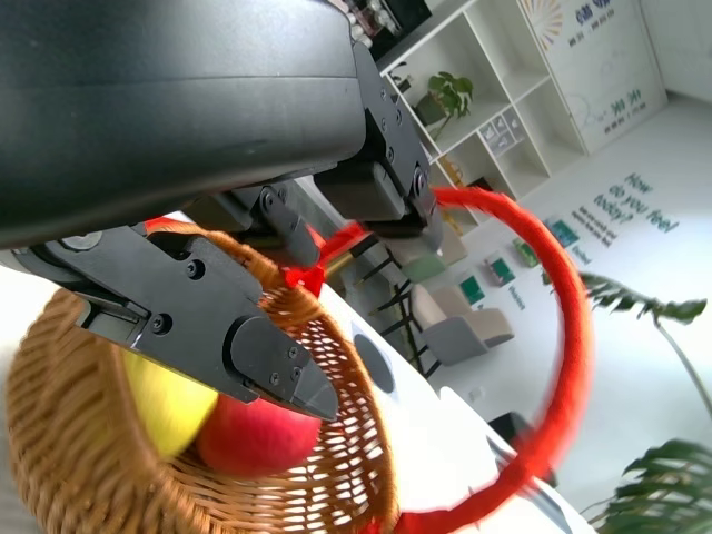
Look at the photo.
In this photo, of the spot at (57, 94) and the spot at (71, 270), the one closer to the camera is the spot at (57, 94).
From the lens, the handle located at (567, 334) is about 12.9cm away.
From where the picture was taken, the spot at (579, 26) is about 317.1cm away.
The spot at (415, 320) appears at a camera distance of 302.5cm.
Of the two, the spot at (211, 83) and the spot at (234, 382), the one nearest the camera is the spot at (211, 83).
